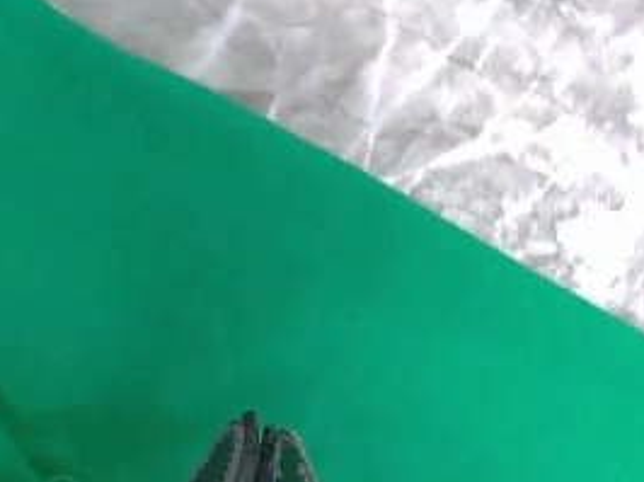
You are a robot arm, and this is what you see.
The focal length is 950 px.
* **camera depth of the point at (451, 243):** 227mm
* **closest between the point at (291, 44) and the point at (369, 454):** the point at (291, 44)
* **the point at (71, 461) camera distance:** 199mm
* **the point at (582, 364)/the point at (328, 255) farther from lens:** the point at (582, 364)
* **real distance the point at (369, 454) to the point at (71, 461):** 73mm
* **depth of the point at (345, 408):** 225mm
